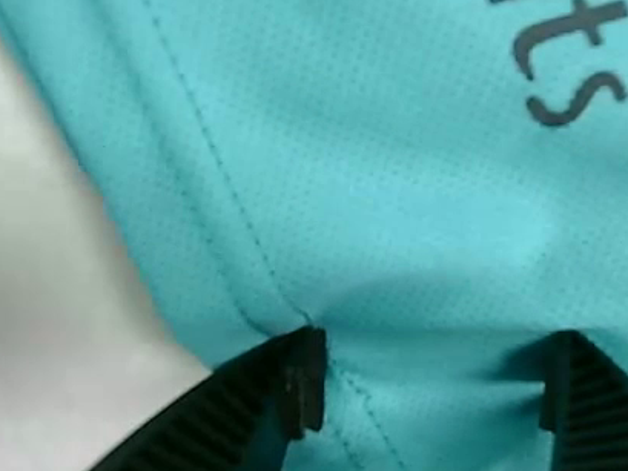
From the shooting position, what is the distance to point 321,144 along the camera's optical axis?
10.0 cm

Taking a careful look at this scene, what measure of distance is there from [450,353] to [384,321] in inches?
0.58

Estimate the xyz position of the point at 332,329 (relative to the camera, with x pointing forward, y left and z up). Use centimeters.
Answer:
(11.2, -0.3, -1.5)

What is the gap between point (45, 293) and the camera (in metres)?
0.114

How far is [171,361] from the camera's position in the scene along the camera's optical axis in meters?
0.122

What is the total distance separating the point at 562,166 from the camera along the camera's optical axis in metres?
0.114

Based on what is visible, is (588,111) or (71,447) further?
(71,447)

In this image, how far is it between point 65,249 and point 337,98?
0.049 m

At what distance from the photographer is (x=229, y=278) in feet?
0.349

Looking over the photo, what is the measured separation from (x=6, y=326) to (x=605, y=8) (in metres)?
0.106

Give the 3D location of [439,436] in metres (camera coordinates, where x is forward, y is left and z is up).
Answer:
(0.123, -0.023, -0.036)

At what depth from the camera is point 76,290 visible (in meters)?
0.114

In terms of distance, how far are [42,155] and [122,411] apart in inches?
1.86

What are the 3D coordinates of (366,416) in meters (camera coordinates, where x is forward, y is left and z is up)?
(0.120, -0.009, -0.031)

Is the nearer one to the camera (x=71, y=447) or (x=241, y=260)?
(x=241, y=260)

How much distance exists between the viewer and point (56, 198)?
10.8 centimetres

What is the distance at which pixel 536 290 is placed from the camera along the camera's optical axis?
0.360 ft

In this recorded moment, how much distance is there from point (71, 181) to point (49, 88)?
1.6cm

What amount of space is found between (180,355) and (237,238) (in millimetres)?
31

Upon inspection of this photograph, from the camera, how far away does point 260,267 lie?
0.101 meters
